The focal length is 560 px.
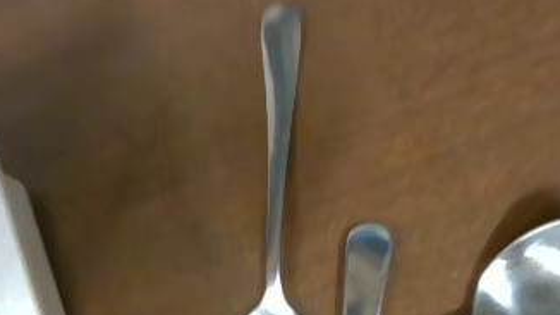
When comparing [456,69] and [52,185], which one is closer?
[456,69]

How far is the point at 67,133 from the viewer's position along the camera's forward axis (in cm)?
28.3

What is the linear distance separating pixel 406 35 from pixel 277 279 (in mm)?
118

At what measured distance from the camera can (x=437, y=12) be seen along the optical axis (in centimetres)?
23.6

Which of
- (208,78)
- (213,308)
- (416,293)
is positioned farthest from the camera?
(208,78)

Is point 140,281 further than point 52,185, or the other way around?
point 52,185

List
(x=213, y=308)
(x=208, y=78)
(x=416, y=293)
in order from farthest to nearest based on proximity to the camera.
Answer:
(x=208, y=78)
(x=213, y=308)
(x=416, y=293)

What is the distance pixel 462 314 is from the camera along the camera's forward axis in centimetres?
21.1

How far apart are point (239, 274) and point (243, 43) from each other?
103mm

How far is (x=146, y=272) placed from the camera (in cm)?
25.7

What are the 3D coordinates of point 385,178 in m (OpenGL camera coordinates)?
(0.045, -0.009, -0.230)

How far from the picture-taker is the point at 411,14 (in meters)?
0.239

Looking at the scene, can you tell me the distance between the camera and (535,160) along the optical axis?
0.212 metres

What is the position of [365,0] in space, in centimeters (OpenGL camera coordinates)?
(3.8, 6.9, -24.7)

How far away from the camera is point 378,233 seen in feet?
0.742

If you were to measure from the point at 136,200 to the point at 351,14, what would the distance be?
128 millimetres

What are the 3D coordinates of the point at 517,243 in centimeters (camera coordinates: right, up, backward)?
(9.1, -3.3, -20.1)

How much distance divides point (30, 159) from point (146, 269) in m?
0.082

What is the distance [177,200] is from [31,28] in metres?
0.120

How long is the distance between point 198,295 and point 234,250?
0.025 metres

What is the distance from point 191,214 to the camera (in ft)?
0.839

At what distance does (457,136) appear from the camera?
22.3cm

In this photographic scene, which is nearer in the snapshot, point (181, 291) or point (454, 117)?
point (454, 117)
